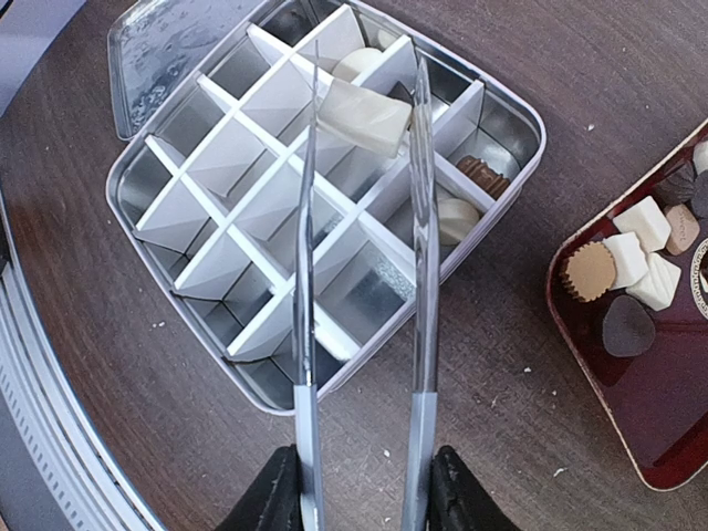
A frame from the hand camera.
Input: how much to nudge the hand left or right for the chocolate at [627, 325]
Report lengths in m. Reply in plain English.
Output: Centering the tool tip on the chocolate at [627, 325] calls for a sideways translation of 0.135 m right.
Input: What lateral offset do the fingertips have to make up to be aligned with the red tray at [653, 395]? Report lengths in m. Reply in plain English.
Output: In the left-right direction, the red tray is displaced from the claw by 0.171 m right.
Input: Give me the depth of the chocolate at [627, 325]. Report lengths in m. Reply in plain English.
Output: In camera coordinates, the chocolate at [627, 325] has a depth of 0.156 m.
